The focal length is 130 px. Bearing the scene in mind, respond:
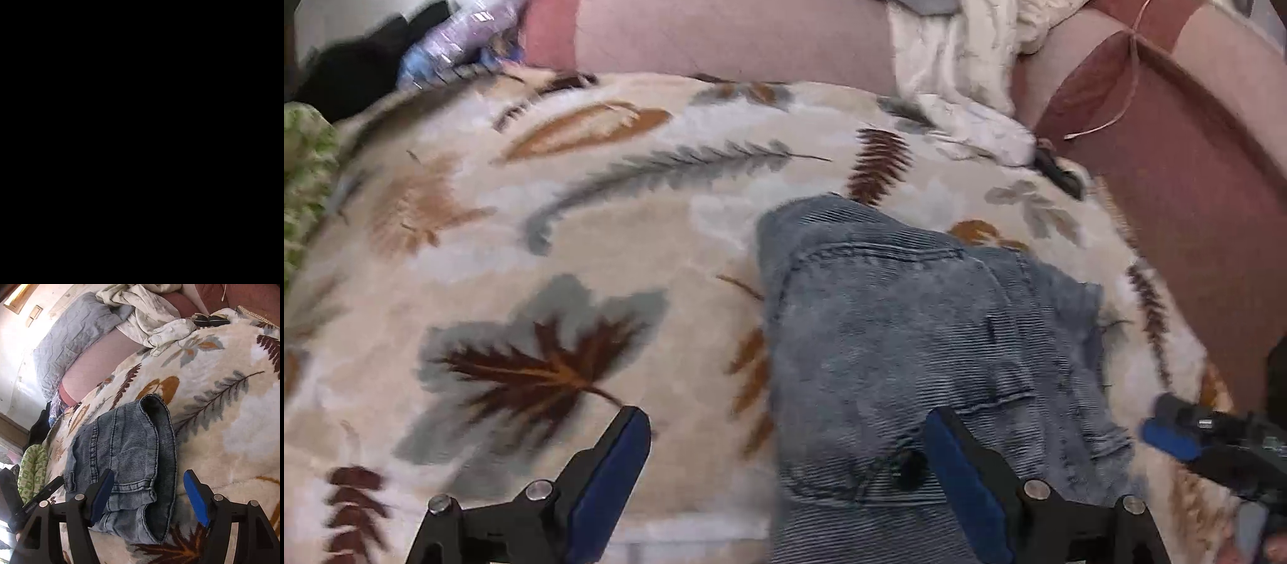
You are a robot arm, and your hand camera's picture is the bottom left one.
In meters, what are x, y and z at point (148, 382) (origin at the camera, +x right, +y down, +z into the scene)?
(0.019, -0.100, 0.308)

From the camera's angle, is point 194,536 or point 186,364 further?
point 186,364

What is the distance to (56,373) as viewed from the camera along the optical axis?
53.7 centimetres

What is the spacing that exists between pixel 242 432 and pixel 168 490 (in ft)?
0.36

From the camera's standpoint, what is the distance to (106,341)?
45.6 cm

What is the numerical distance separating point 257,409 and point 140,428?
16.4 centimetres

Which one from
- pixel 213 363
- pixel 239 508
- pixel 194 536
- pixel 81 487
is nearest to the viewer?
pixel 239 508

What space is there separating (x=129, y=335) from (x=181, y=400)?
38.5 centimetres

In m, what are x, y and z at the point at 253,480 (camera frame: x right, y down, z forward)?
(0.109, 0.052, 0.083)

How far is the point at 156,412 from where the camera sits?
0.587 feet

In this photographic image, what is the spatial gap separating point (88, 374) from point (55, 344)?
262 millimetres

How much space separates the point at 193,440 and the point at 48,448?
789mm

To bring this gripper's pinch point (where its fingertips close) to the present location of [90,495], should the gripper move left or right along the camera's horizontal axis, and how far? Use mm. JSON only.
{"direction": "left", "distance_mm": 43}

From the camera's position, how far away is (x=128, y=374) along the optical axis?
0.41m

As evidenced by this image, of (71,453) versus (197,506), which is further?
(71,453)

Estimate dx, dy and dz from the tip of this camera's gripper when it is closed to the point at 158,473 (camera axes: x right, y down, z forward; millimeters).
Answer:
(13, 10, 21)

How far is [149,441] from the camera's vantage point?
0.560 ft

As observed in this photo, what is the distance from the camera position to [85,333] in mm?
408

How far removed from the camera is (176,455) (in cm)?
14.9

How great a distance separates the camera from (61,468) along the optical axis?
0.41m

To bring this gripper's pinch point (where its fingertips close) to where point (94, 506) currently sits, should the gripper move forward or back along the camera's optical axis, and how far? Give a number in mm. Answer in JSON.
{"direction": "back", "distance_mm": 58}

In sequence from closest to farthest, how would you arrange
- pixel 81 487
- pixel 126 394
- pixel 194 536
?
pixel 194 536, pixel 81 487, pixel 126 394

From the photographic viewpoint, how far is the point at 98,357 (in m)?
0.50

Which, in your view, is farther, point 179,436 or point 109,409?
point 109,409

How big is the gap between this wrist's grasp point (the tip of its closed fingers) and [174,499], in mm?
46

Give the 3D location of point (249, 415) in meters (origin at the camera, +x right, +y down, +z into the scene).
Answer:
(0.134, -0.014, 0.122)

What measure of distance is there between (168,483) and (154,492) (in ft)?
0.07
